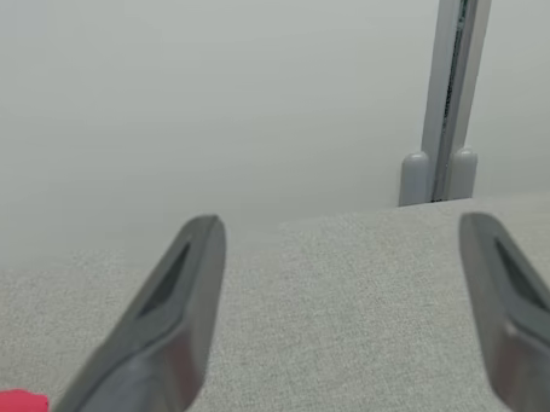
(1) Which one's further back, the spot at column 441, row 299 or the spot at column 308, row 28?
Solution: the spot at column 308, row 28
(2) distance from camera to the spot at column 319, row 280?
Solution: roughly 16.5 inches
(3) Between the spot at column 319, row 50 and the spot at column 491, row 138, which is at greater depth?
Solution: the spot at column 491, row 138
(4) Of the spot at column 528, row 341 and the spot at column 187, row 32, is the latter farther from the camera? Answer yes or no.
Solution: yes
